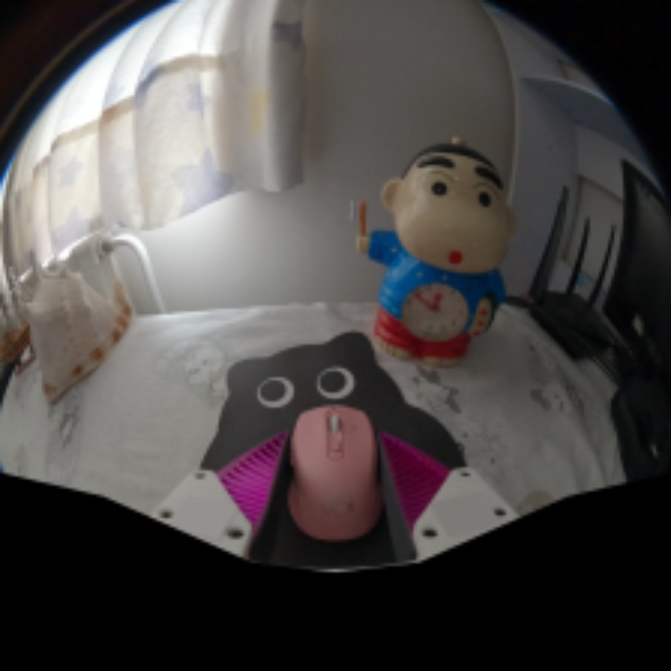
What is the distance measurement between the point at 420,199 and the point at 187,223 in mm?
497

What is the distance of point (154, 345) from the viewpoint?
27.6 cm

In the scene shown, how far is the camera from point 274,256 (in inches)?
21.11

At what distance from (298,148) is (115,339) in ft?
1.326

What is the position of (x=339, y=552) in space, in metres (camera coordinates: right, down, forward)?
(0.003, 0.149, 0.130)

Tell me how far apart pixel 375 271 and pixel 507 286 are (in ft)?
1.167

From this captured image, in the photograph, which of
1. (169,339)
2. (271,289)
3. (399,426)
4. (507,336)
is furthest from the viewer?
(271,289)

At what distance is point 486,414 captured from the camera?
21.8 cm

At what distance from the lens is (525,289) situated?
568 mm

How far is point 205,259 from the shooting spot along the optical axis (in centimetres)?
52.2

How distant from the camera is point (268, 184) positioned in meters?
0.373

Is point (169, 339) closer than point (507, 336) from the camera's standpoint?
Yes

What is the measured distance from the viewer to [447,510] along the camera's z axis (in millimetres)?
69

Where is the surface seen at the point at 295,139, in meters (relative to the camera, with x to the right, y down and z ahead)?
(-0.064, -0.306, 0.322)

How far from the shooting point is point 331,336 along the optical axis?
298 mm

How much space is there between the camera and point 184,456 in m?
0.177

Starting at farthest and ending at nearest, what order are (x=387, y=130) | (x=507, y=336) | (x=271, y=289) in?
(x=271, y=289) → (x=387, y=130) → (x=507, y=336)

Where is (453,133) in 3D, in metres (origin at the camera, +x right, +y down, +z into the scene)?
(0.234, -0.399, 0.358)

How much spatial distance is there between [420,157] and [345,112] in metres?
0.311

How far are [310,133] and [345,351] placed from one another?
39.8 cm

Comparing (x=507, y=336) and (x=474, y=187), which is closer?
(x=474, y=187)

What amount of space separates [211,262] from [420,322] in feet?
1.592

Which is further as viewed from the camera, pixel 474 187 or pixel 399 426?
pixel 399 426
